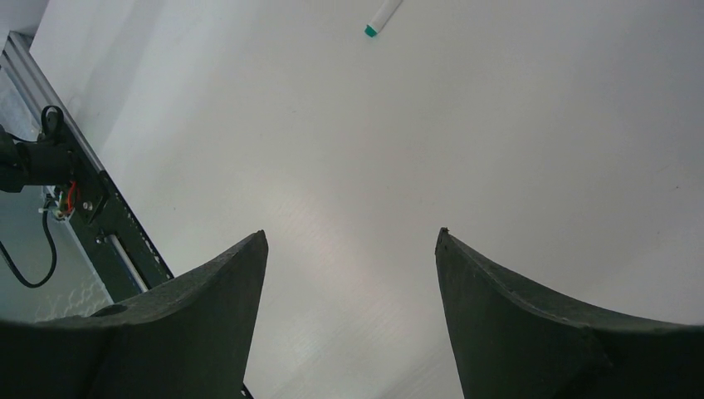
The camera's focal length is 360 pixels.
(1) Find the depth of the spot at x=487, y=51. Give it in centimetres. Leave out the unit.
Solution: 29.8
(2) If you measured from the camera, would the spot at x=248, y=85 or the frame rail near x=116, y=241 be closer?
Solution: spot at x=248, y=85
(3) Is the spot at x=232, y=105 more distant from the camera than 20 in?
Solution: no
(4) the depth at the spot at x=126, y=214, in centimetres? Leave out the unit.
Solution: 51.0
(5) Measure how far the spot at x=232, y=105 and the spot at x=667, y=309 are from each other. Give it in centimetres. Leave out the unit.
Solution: 44.6
